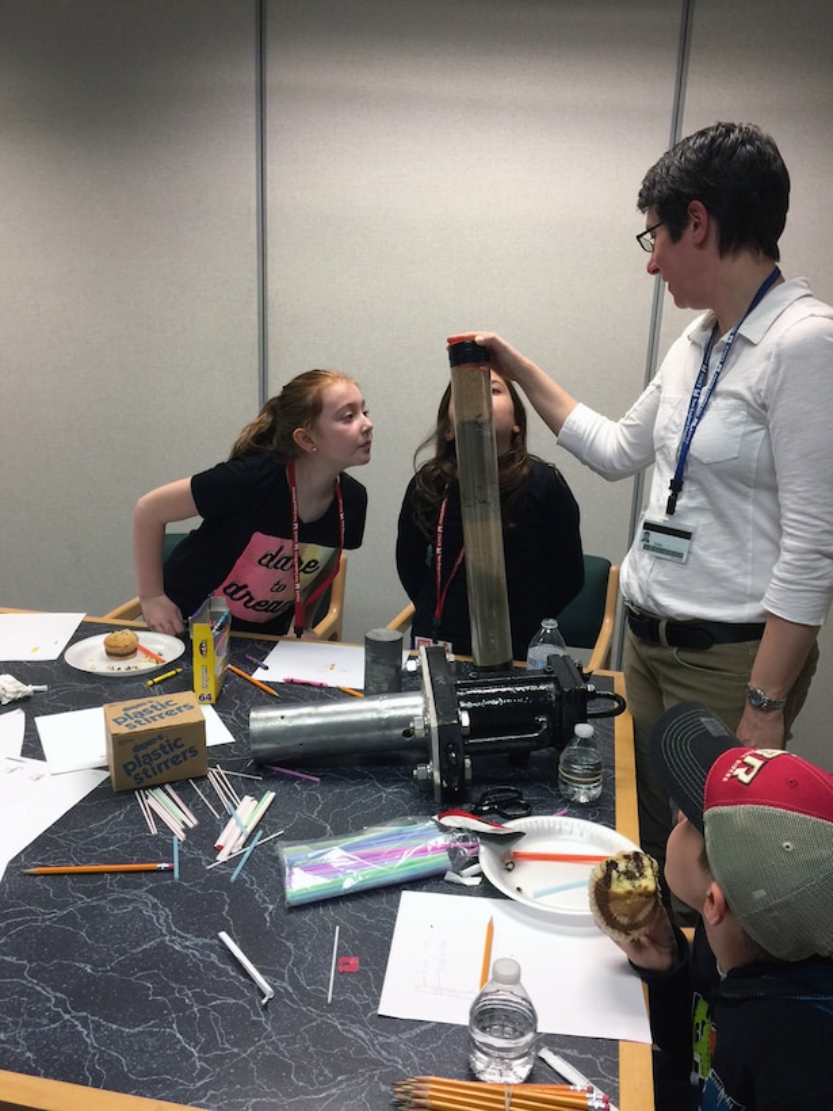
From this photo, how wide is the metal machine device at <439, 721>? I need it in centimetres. roughly 23.1 centimetres
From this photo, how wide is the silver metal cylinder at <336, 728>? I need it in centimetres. roughly 7.8 centimetres
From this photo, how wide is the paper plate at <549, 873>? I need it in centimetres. roughly 19.3 centimetres
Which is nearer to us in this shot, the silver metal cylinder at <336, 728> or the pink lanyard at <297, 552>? The silver metal cylinder sits closer.
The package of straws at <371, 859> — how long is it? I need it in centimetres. 25.2 centimetres end to end.
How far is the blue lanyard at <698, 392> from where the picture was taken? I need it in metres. About 1.771 metres.
